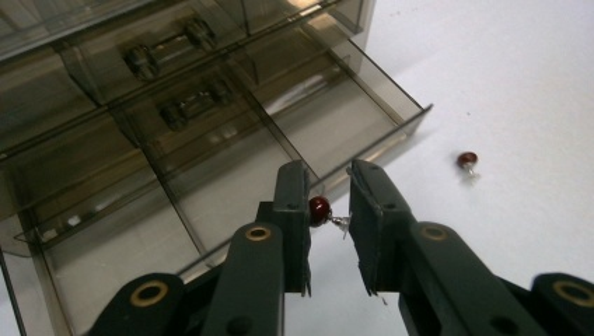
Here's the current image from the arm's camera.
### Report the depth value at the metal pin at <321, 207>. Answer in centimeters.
9.4 centimeters.

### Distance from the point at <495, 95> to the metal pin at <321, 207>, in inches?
7.6 inches.

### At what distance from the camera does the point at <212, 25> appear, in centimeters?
12.6 centimeters.

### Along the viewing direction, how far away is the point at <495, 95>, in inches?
8.5 inches.

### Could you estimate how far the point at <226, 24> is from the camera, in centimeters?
13.0 centimeters.

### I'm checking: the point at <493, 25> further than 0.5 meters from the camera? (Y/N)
N.

